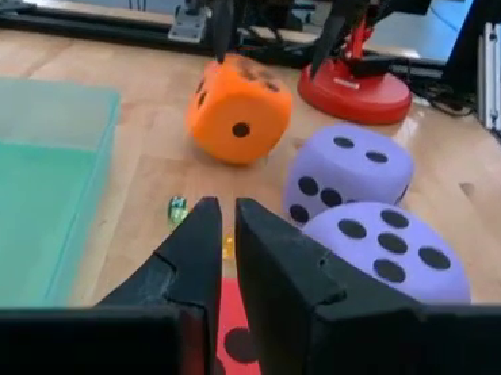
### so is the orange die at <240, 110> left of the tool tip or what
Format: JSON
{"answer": false}

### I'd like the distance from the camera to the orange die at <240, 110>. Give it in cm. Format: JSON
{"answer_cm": 39.8}

